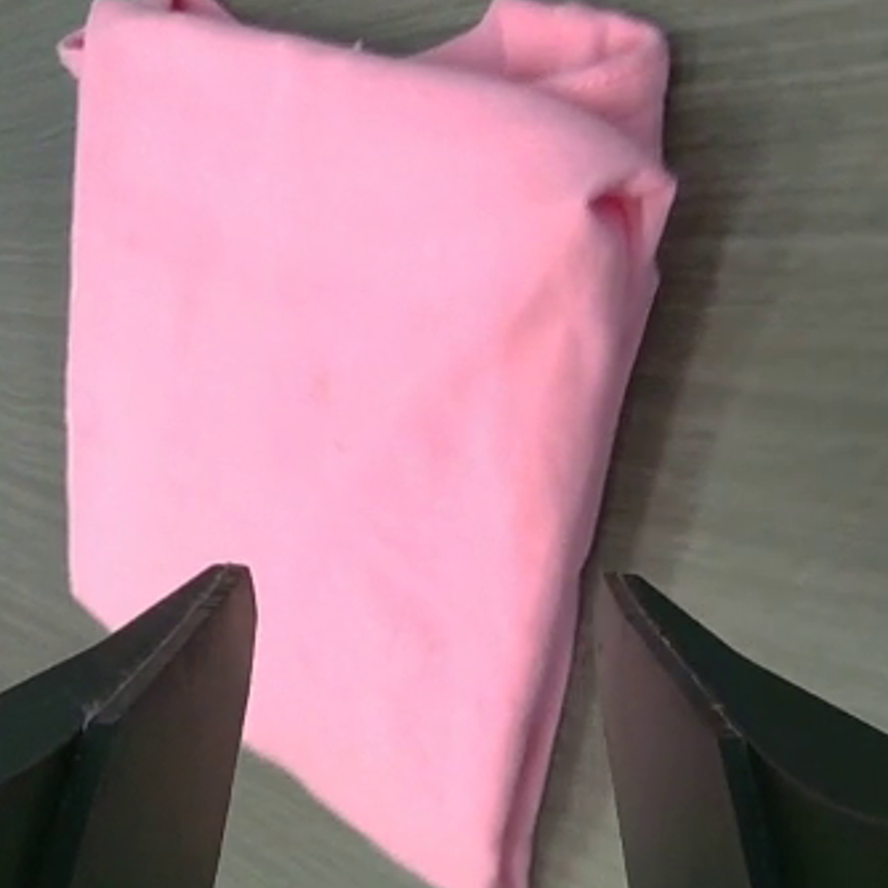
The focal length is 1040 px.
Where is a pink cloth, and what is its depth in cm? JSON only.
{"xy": [365, 277], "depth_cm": 25.3}
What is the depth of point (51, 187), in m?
0.45
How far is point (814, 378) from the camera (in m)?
0.22
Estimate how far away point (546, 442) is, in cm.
22.1
